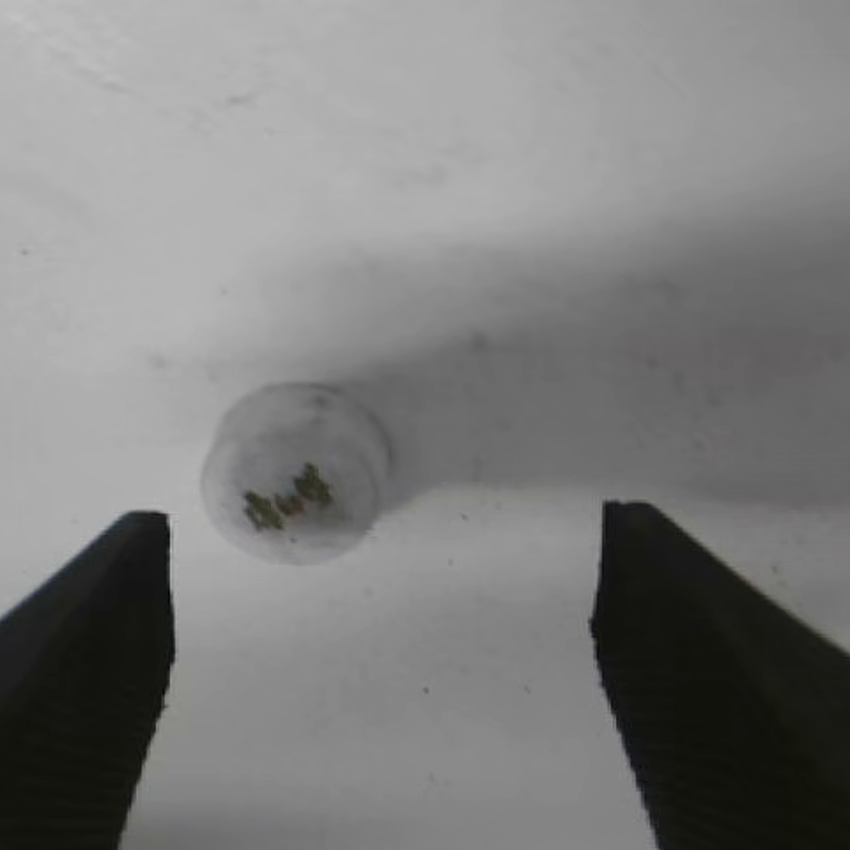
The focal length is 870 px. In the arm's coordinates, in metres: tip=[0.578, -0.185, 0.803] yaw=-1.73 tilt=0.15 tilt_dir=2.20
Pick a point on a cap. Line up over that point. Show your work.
Cap: at (298, 473)
Where the gripper would land: (403, 445)
Gap right in the picture ≈ -0.018 m
Gap up in the picture ≈ -0.006 m
Picture right, in the arm's axes = (cos(yaw), sin(yaw)) = (cos(-1.73), sin(-1.73)) = (-0.159, -0.987)
Picture up, in the arm's axes = (-sin(yaw), cos(yaw)) = (0.987, -0.159)
Move = gap right × picture right + gap up × picture up = -0.018 × (-0.159, -0.987) + (-0.006) × (0.987, -0.159) = (-0.003, 0.019) m
Target = tip + move = (0.578, -0.185) + (-0.003, 0.019) = (0.575, -0.166) m
Distance to move = √((-0.003)² + 0.019²) = 0.019 m
Lined up already (within 0.02 m)? 0.019 < 0.02, so yes
